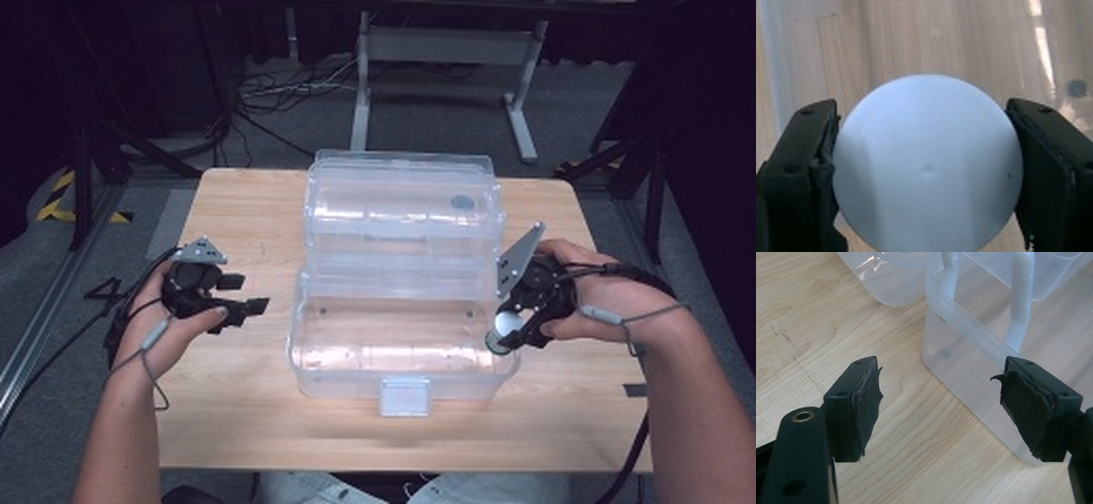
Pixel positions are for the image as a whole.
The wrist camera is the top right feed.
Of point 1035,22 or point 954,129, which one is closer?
point 954,129

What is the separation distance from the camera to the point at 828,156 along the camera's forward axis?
0.275ft

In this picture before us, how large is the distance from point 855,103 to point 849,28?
44 millimetres

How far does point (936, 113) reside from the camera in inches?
3.48

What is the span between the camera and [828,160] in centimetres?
8.3

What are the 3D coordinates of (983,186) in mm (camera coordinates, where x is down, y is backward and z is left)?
(12, -90, -12)

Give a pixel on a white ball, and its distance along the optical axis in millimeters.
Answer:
(924, 166), 88 millimeters

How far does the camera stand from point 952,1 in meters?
0.25

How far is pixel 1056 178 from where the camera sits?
3.04 inches

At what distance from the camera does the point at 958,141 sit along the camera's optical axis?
0.292 ft

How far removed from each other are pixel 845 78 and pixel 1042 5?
12.4 cm

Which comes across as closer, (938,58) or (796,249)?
(796,249)

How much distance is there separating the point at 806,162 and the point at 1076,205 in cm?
4.6

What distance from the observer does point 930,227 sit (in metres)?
0.09

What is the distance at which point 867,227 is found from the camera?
3.49 inches

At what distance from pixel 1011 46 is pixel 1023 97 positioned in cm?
3.1

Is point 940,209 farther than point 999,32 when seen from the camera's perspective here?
No

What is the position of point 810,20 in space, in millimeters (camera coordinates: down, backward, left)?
(-61, -241, 66)
